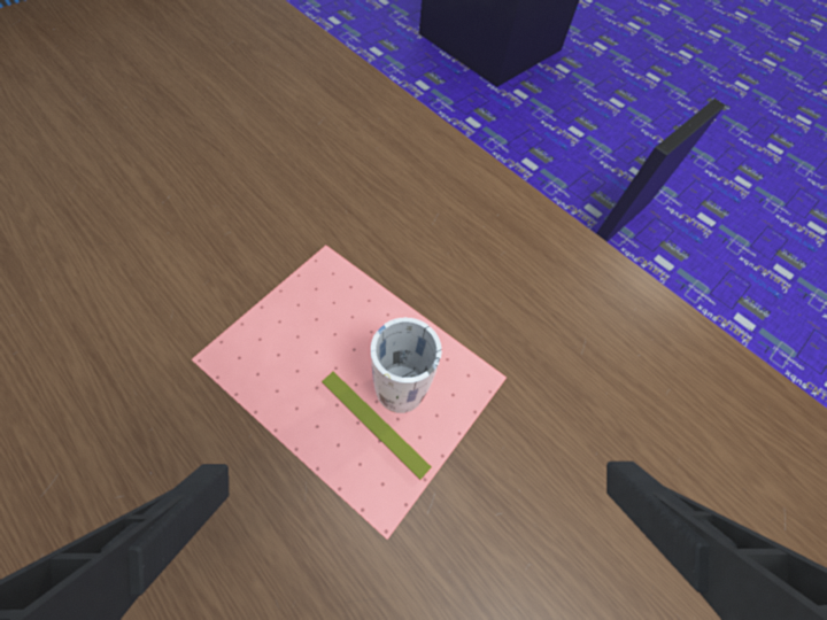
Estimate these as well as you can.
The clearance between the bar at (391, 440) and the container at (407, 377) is 0.4 in.
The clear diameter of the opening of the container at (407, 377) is 2.2 in.
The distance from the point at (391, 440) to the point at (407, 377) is 2.8 in.
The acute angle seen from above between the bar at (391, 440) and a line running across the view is 43°.
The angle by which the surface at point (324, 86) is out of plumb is 90°.
